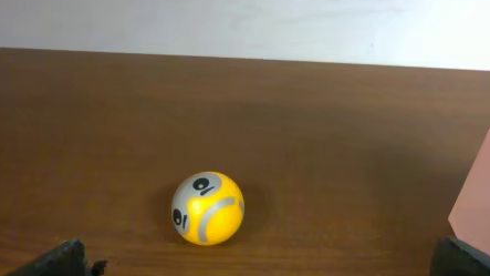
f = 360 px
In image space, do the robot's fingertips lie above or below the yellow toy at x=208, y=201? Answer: below
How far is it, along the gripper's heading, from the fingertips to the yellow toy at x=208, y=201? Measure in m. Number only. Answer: 0.151
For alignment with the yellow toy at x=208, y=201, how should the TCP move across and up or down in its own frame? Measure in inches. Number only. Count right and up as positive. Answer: -1.7, -3.8
